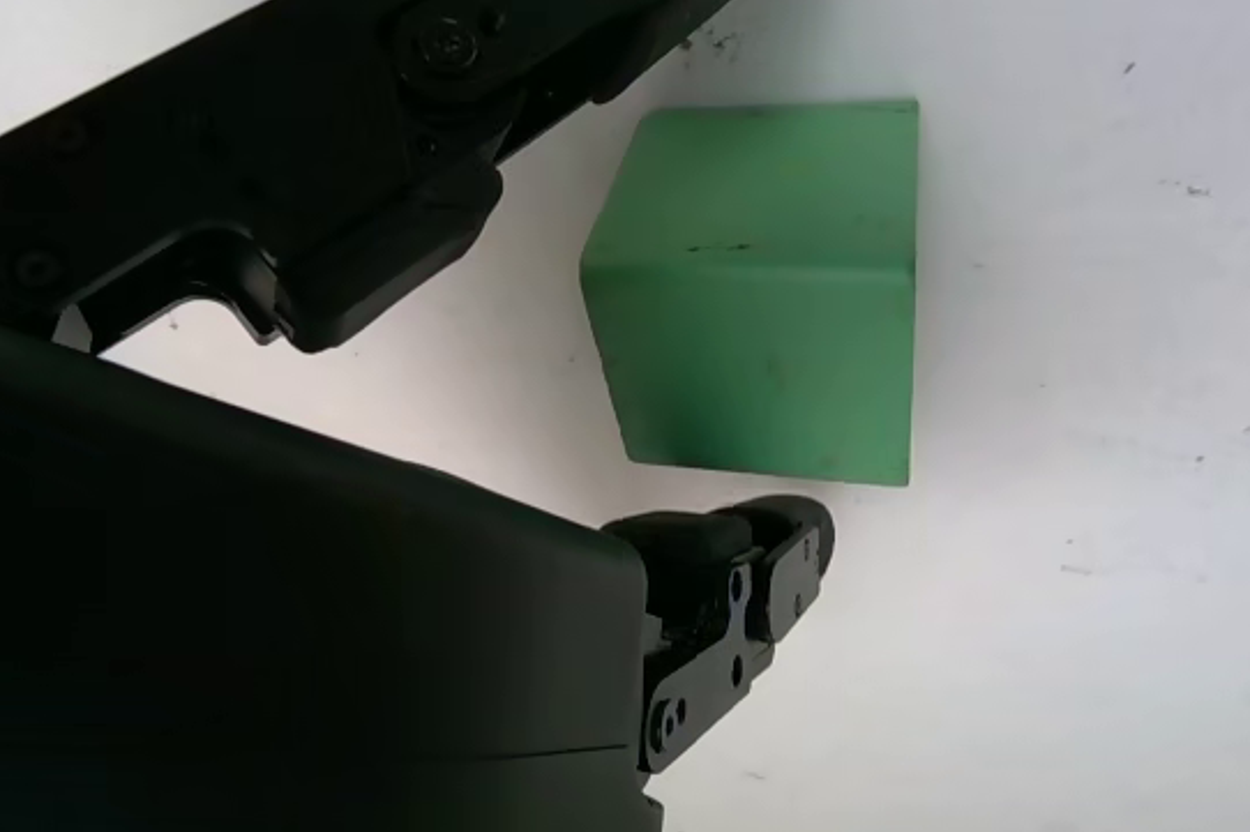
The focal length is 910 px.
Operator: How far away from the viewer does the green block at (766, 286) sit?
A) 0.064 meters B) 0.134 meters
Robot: B
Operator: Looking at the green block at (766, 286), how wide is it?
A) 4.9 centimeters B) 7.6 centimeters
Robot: A
